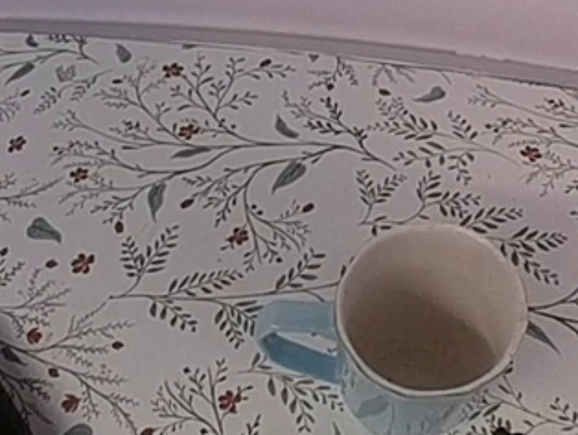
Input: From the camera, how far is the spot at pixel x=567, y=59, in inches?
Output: 19.9 in.
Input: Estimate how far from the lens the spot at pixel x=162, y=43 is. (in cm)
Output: 54.0 cm.
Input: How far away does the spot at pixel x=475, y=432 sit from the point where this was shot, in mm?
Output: 331 mm.
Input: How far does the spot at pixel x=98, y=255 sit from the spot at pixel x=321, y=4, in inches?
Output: 11.2 in.
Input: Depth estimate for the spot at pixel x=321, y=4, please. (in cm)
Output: 52.3 cm.
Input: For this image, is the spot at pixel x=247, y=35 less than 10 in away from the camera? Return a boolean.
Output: False
